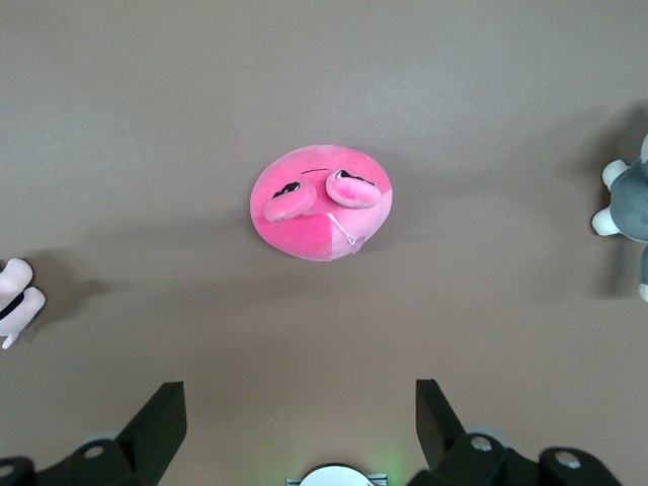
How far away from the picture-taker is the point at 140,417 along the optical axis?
122 millimetres

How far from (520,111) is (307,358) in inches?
19.89

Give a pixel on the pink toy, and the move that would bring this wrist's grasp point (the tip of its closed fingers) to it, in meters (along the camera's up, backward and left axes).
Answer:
(322, 203), offset (0.108, -0.288, -0.006)

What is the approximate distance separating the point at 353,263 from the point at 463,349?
9.25 inches

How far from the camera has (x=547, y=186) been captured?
23.04 inches

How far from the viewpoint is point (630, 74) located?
21.47 inches

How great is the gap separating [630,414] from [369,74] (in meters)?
0.712

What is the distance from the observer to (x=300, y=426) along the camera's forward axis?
68.9 centimetres

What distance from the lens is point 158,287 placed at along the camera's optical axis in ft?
2.093

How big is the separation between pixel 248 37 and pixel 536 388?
71.9cm

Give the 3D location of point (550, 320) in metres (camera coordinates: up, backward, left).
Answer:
(-0.123, -0.632, -0.364)

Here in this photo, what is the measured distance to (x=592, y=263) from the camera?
1.998ft

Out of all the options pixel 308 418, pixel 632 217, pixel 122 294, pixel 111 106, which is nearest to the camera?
pixel 632 217

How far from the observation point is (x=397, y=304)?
24.93 inches

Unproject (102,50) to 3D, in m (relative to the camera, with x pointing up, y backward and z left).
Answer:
(0.281, -0.561, 0.323)

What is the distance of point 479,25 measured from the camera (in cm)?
53.8

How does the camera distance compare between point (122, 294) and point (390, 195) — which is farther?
point (122, 294)

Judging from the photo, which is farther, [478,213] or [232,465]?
[232,465]
